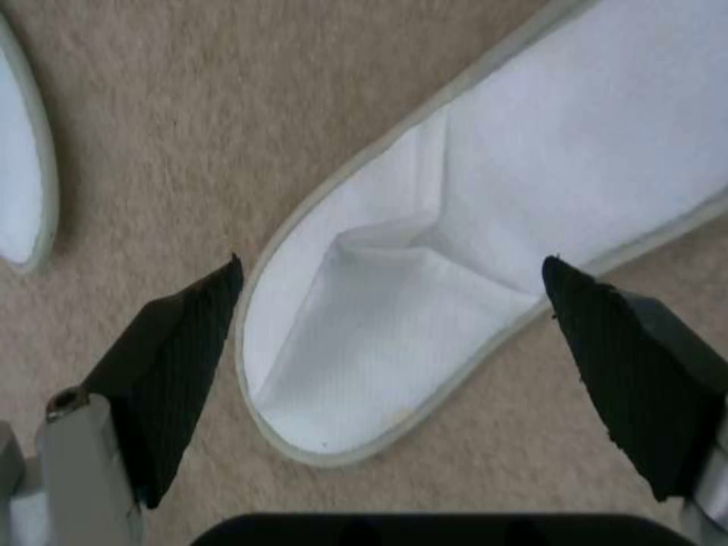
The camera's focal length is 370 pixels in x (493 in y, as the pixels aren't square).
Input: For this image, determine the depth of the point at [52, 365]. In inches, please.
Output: about 11 in
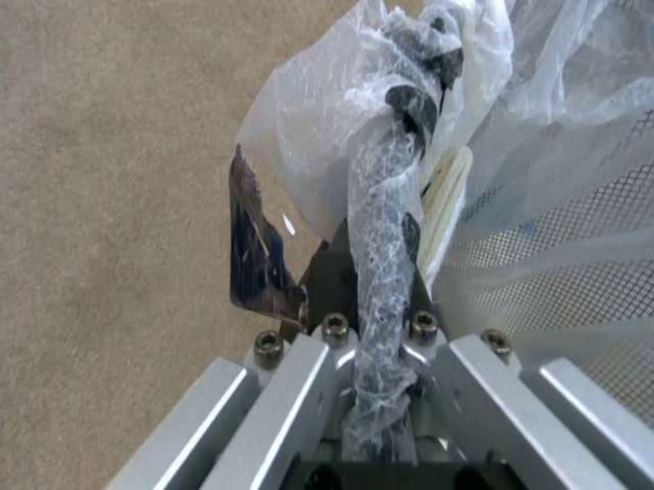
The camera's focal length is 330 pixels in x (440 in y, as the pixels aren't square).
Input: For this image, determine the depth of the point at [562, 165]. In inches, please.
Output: about 7 in
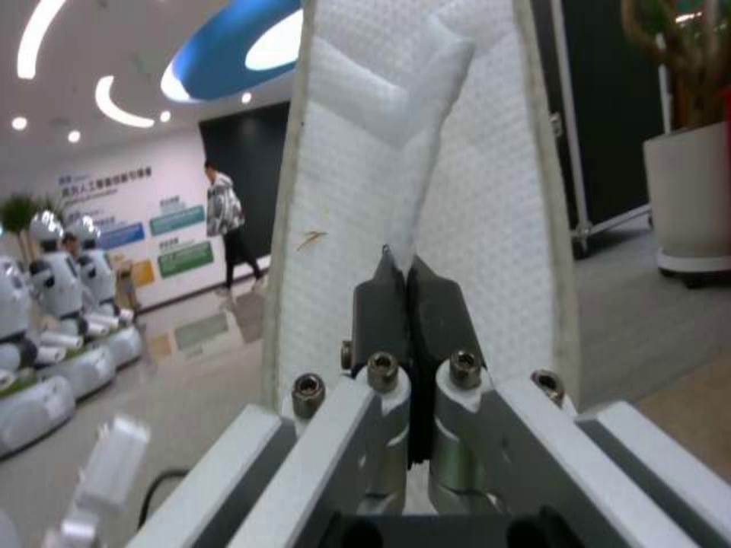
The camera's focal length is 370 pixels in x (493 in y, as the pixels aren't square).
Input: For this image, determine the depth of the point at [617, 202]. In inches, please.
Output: about 88 in
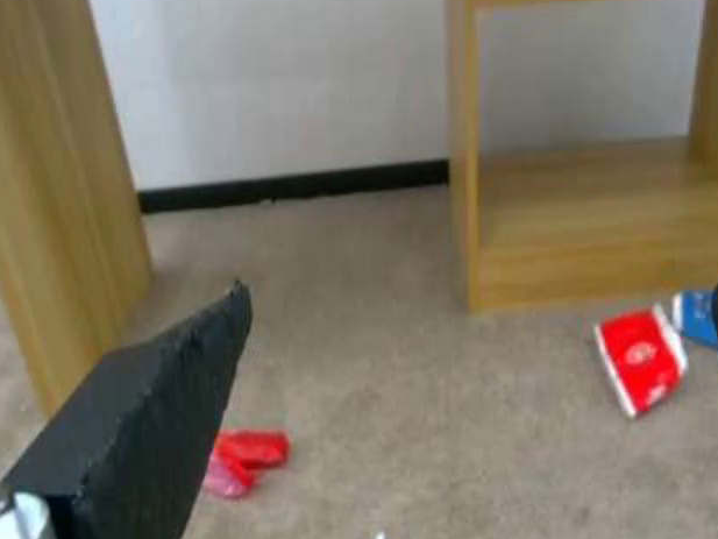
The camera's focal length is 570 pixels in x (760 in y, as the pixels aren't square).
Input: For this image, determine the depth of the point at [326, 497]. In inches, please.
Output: about 28 in
